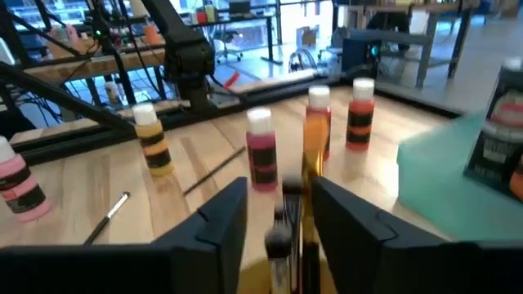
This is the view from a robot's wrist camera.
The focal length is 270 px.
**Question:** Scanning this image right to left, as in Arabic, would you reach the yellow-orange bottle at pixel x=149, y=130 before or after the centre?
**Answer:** after

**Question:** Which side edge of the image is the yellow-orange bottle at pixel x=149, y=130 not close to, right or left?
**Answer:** right

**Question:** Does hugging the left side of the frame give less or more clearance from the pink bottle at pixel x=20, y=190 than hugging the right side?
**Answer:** less

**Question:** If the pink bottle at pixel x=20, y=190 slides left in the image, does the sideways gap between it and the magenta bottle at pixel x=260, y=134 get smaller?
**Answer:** no

